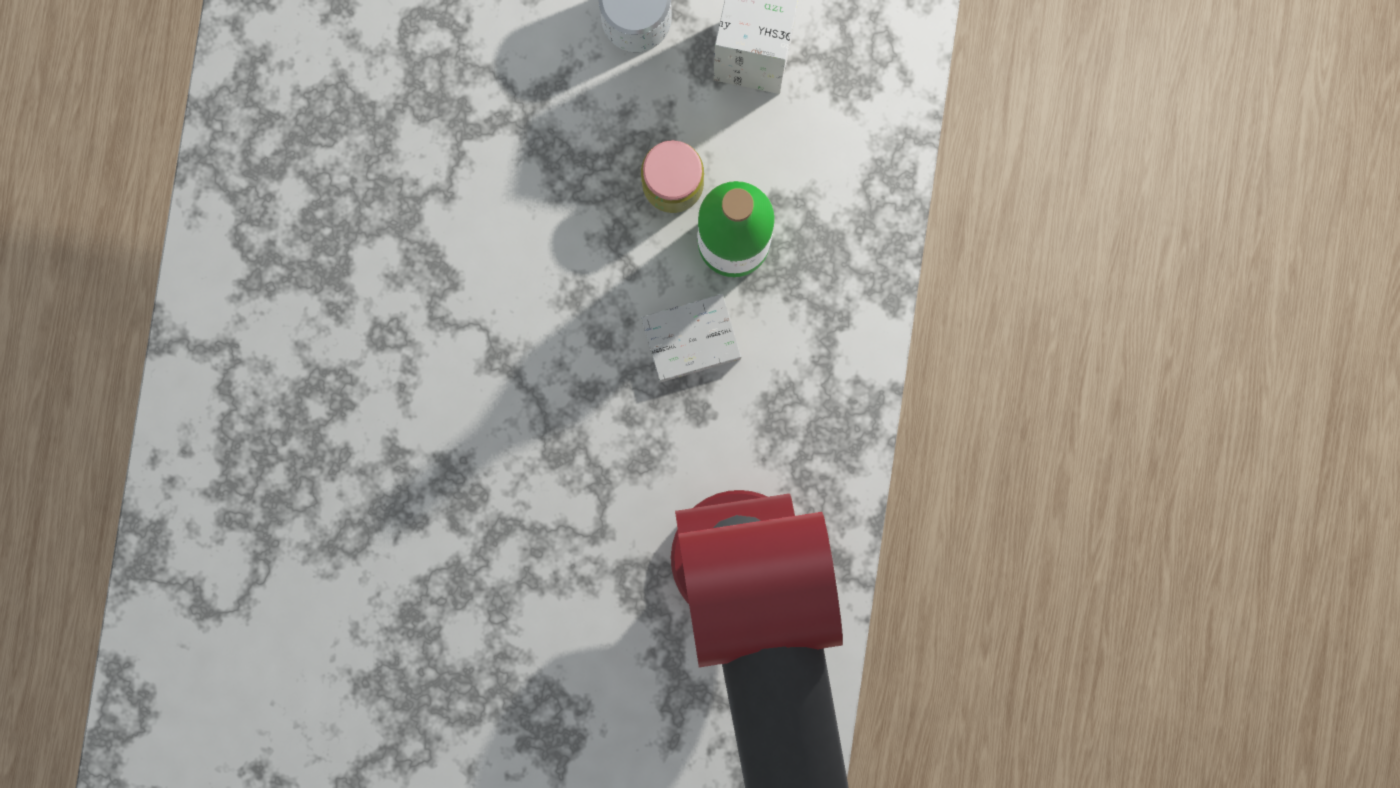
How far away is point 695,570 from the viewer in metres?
2.534

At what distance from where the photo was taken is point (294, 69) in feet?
11.183

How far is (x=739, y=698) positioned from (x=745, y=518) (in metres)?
0.539

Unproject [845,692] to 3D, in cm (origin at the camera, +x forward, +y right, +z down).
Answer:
(336.3, 15.1, 31.0)

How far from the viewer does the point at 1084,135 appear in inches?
168.55

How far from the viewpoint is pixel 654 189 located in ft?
10.824

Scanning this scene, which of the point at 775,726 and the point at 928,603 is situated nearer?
the point at 775,726

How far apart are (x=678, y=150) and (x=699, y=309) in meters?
0.173

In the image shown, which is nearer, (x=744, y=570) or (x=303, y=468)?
(x=744, y=570)

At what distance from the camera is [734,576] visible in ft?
8.298

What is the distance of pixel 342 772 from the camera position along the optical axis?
3.356 meters

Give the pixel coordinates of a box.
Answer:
[754,43]

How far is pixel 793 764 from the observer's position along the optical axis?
2.581 m

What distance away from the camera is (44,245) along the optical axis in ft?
14.000

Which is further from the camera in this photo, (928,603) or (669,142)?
(928,603)

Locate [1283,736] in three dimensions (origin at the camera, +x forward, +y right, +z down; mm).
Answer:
(4225, 762, 447)

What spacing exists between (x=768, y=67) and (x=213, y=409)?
684 mm

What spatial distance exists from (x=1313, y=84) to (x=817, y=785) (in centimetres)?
197.9
